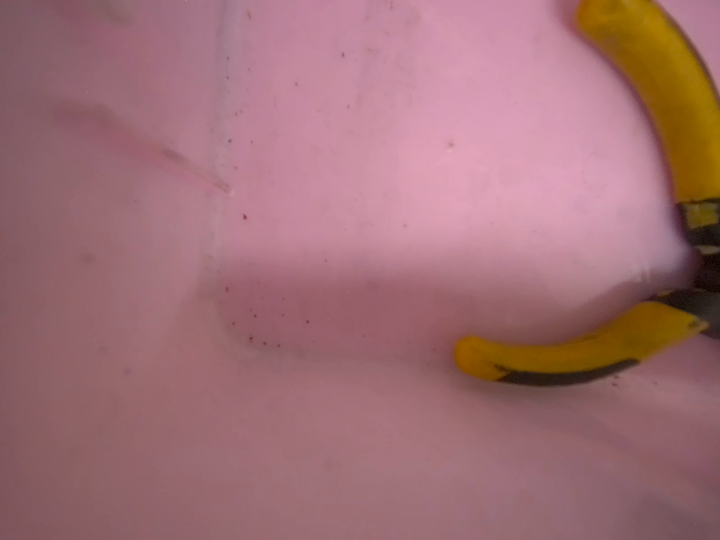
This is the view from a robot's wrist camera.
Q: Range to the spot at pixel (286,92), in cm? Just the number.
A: 9.2
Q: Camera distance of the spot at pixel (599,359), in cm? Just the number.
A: 10.9
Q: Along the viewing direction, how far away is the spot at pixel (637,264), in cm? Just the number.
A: 11.8
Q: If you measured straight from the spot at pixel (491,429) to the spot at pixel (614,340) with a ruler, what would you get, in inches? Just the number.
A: 2.1
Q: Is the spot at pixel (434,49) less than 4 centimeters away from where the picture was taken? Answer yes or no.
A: no
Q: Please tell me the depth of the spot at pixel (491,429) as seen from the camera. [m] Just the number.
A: 0.101
